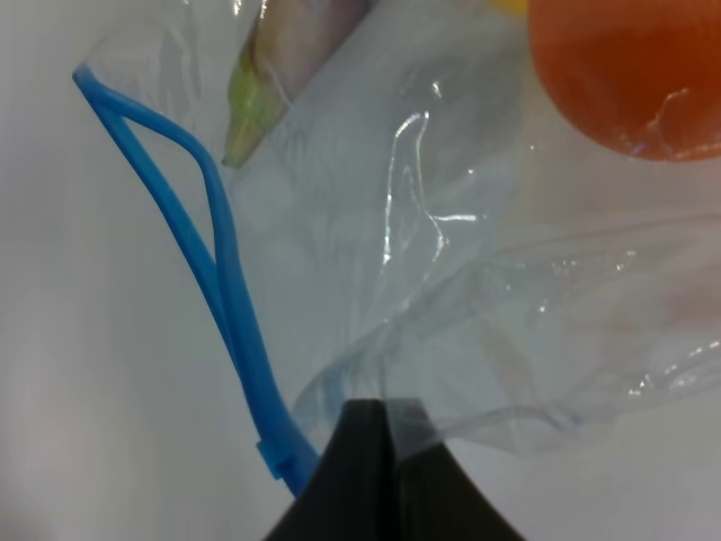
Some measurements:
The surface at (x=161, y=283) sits 350 millimetres from the camera.
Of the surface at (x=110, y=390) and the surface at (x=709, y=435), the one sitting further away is the surface at (x=110, y=390).
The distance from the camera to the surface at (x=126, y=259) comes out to 364 millimetres.
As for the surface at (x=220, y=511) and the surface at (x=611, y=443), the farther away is the surface at (x=220, y=511).
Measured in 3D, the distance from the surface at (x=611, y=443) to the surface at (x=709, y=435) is 30 millimetres.
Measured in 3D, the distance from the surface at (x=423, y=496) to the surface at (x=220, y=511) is 275 millimetres.
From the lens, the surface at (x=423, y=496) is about 85 millimetres away.
